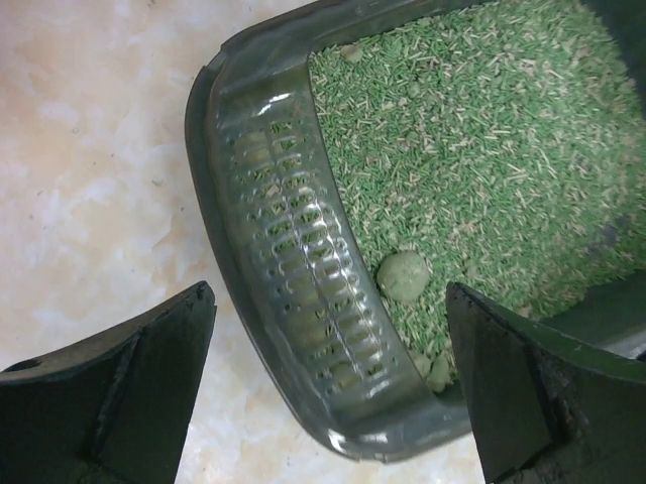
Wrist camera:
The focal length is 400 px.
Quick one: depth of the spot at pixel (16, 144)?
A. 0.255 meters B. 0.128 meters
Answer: A. 0.255 meters
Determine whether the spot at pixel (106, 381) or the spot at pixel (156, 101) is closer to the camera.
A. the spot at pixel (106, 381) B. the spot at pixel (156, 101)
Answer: A. the spot at pixel (106, 381)
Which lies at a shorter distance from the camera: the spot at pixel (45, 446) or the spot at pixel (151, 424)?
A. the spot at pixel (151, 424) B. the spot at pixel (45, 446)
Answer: B. the spot at pixel (45, 446)
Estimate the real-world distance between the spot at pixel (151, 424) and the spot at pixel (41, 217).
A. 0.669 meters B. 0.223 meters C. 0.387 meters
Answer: B. 0.223 meters
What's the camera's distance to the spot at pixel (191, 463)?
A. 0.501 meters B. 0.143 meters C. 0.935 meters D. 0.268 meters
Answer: D. 0.268 meters
